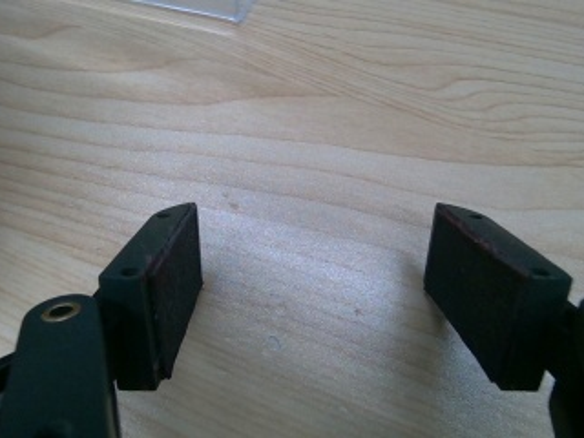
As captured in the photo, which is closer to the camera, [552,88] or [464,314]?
[464,314]

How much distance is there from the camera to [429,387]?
102 millimetres

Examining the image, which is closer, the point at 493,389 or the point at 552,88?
the point at 493,389

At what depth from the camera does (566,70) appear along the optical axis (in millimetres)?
158

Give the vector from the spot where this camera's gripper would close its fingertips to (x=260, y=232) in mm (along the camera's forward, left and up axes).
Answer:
(8, 16, 2)

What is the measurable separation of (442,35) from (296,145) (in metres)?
0.084

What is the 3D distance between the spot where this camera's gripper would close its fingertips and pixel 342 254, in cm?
1.1

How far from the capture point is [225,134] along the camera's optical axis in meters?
0.137

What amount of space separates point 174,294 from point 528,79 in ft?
0.510

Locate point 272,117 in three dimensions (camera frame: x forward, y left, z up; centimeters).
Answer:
(14.1, 0.7, 3.6)

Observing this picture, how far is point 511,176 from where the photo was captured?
134 mm

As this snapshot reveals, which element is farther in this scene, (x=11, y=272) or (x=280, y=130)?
(x=280, y=130)

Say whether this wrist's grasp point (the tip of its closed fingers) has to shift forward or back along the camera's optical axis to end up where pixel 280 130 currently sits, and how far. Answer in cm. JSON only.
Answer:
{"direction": "forward", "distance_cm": 2.6}

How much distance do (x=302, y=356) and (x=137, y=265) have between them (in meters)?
0.055

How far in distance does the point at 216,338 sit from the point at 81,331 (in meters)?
0.053

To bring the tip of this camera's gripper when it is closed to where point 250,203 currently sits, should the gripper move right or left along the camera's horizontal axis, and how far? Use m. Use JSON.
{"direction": "left", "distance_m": 0.019}

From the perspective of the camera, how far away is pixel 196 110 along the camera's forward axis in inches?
5.58

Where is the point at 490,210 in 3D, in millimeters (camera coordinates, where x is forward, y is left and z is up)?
(127, -63, 3)

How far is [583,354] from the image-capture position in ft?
0.194

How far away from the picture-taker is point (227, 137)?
0.137 m

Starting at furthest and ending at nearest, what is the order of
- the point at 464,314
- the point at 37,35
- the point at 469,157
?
1. the point at 37,35
2. the point at 469,157
3. the point at 464,314

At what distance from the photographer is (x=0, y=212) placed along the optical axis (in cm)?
12.1

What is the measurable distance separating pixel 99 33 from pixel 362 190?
0.125 m

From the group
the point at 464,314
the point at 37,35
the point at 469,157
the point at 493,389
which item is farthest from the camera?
the point at 37,35

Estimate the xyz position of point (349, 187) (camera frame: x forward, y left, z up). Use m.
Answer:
(0.129, -0.019, 0.010)

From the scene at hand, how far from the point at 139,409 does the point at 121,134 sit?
0.089 m

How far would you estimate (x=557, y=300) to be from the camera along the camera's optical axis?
65 mm
